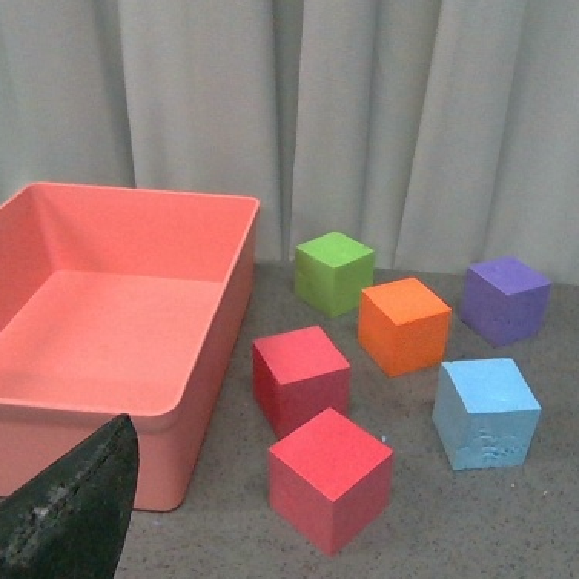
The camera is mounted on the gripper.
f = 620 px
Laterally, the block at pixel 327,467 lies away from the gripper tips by 1.3 cm to the left.
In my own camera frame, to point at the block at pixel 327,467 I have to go down.
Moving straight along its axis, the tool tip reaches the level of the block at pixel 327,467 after 21.3 cm.
